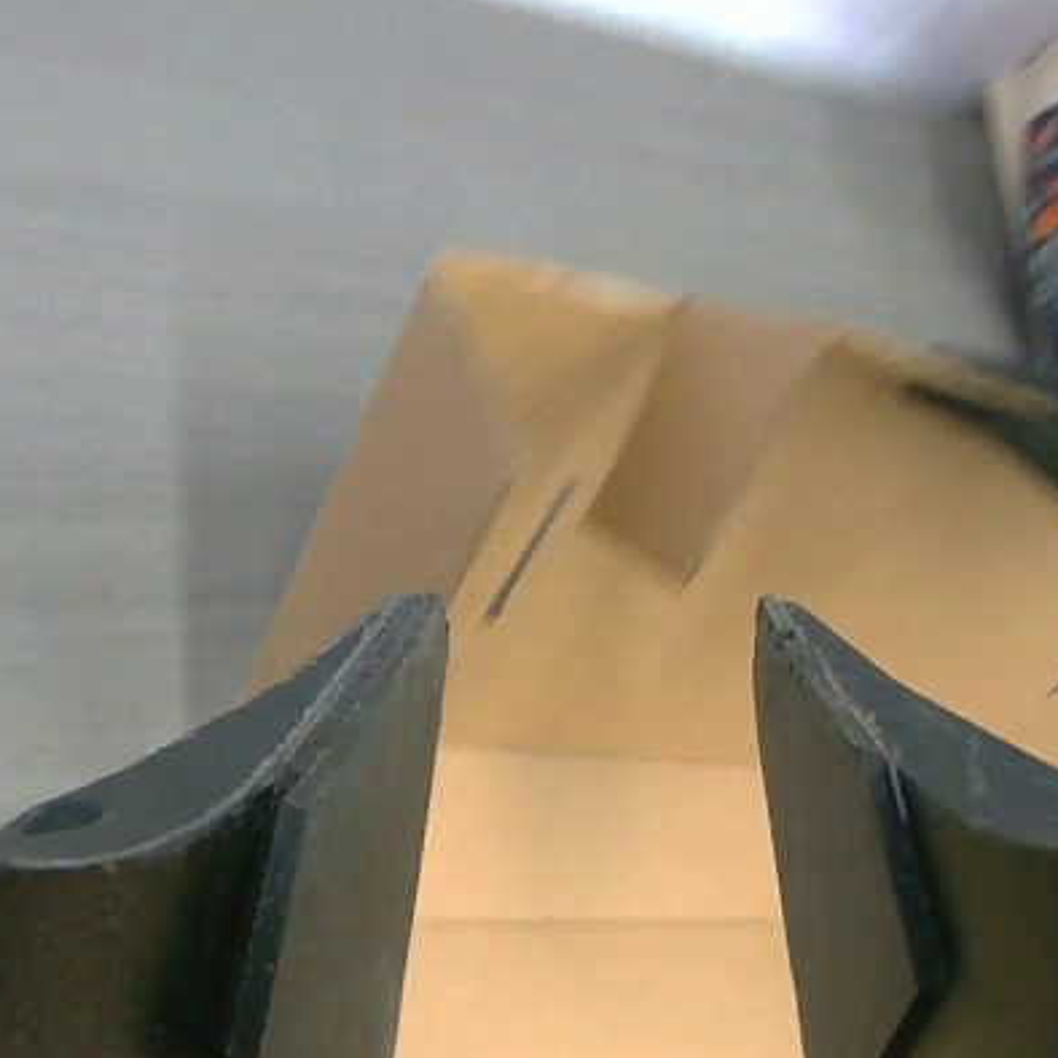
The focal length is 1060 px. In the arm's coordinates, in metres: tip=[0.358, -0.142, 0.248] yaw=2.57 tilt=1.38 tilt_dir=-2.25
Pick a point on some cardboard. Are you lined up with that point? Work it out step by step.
Cardboard: at (597, 460)
Spot straight below the gripper: (256, 845)
Offset right in the picture ≈ 0.039 m
Offset up in the picture ≈ 0.071 m
Picture right, in the arm's axes = (cos(yaw), sin(yaw)) = (cos(2.57), sin(2.57)) = (-0.841, 0.541)
Picture up, in the arm's axes = (-sin(yaw), cos(yaw)) = (-0.541, -0.841)
Move = offset right * picture right + offset up * picture up = 0.039 * (-0.841, 0.541) + 0.071 * (-0.541, -0.841) = (-0.071, -0.039) m
New position = tip + move = (0.358, -0.142) + (-0.071, -0.039) = (0.287, -0.181) m
Length of the move = sqrt((-0.071)^2 + (-0.039)^2) = 0.081 m
Lined up (within 0.02 m)? 0.081 >= 0.02, so no
